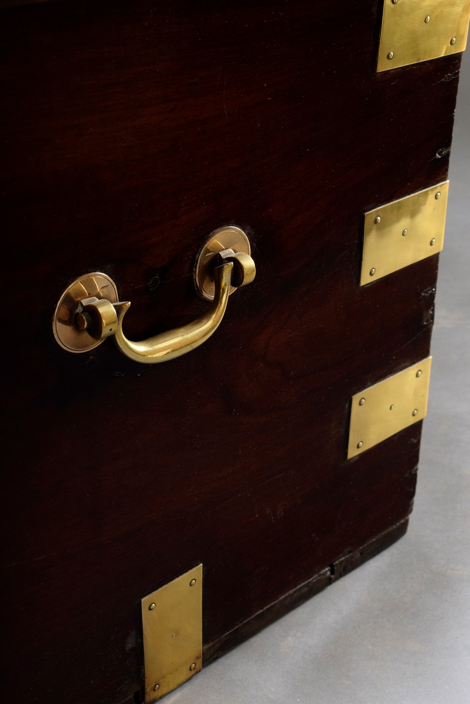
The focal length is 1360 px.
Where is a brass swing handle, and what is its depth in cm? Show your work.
Position in the image: (178, 337)
Edge pixels: (96, 340), (254, 277)
Span in the image = sqrt((254 - 96)^2 + (340 - 277)^2) = 170 px
Real span: about 10.4 cm
Depth = focal length * real span / span in the image = 1360 * 10.4 / 170 = 83.2 cm
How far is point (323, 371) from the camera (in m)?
0.986
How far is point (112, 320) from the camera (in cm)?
78.7
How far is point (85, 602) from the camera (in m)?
0.898
